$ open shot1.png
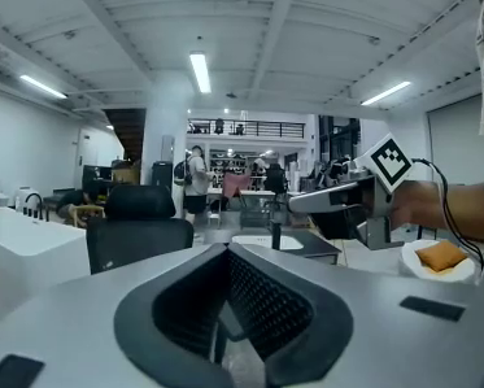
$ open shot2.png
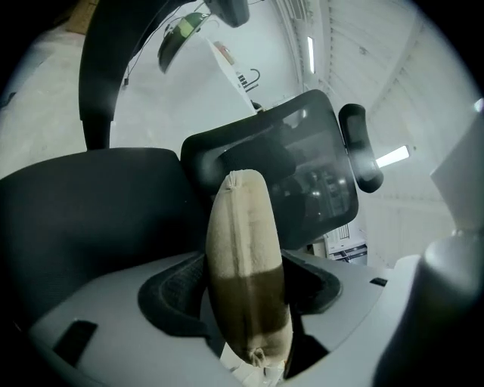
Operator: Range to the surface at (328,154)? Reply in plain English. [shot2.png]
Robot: Maybe 0.34 m.
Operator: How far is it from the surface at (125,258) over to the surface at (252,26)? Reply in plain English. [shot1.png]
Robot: About 2.53 m apart.
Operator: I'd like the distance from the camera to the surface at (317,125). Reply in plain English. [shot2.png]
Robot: About 0.32 m from the camera.
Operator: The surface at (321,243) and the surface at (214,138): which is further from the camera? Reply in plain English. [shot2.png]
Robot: Probably the surface at (321,243).
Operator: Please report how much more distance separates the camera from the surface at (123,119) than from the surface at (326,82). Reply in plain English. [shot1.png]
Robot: by 1.23 m
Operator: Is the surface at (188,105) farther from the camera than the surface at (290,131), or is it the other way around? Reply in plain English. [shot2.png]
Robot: The surface at (188,105) is more distant.
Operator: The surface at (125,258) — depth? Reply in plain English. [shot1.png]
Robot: Roughly 0.86 m.
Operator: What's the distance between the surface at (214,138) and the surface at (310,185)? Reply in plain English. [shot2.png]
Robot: That's roughly 0.33 m.
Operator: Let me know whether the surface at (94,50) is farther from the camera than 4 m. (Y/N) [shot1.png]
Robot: N.
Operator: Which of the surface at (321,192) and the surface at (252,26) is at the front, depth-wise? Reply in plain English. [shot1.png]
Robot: The surface at (321,192), by the look of it.
